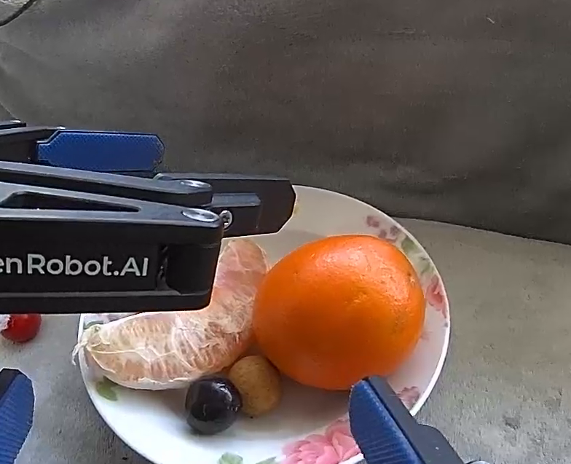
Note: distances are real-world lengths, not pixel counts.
Distance between the point at (28, 26) and the point at (428, 28) please -> About 0.251 metres
Now determine: the point at (57, 74) or the point at (476, 406), which is farther from the camera? -> The point at (57, 74)
I need the actual distance from the point at (476, 406) to the point at (194, 72), not the on-screen one. -> About 0.239 metres
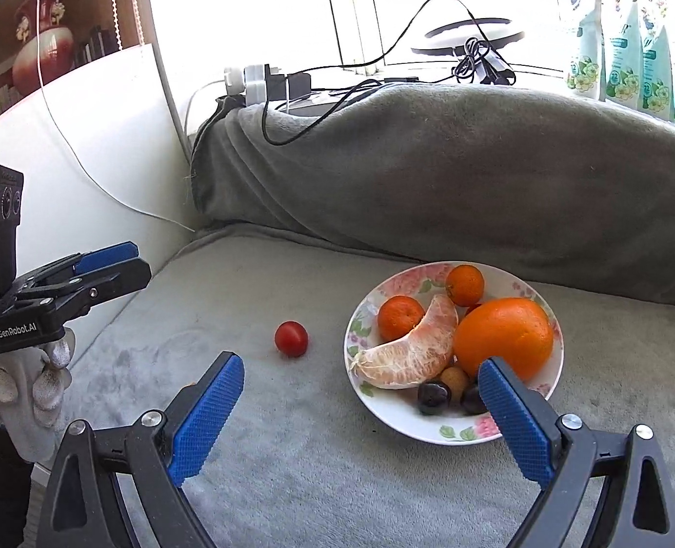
Distance between the point at (415, 195) and the point at (189, 499) please -> About 0.339 metres
Now determine: the point at (415, 195) or the point at (189, 499), which is farther from the camera? -> The point at (415, 195)
I need the actual distance from the point at (489, 47) to the point at (258, 278), not the on-screen one. -> About 0.406 metres
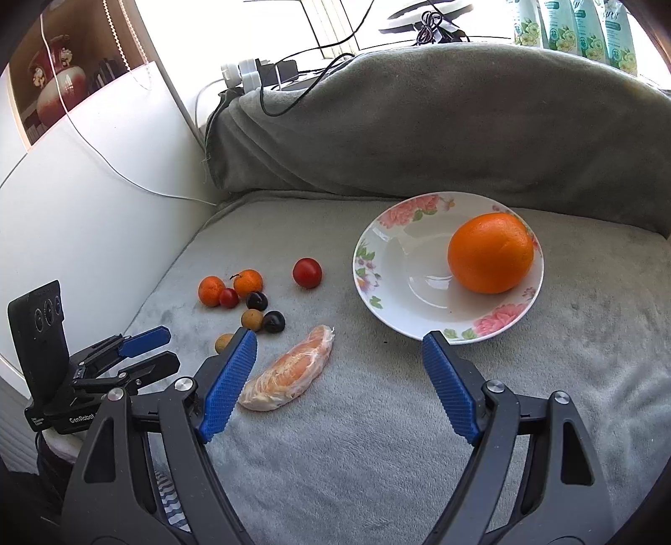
Distance between the point at (285, 336) and the point at (350, 152) please -> About 0.231 metres
Now determine: the point at (285, 336) or the point at (279, 479), which is farther from the camera? -> The point at (285, 336)
I need the actual distance from the point at (355, 92) to the point at (289, 409), not the on-screen one. -> About 0.318 metres
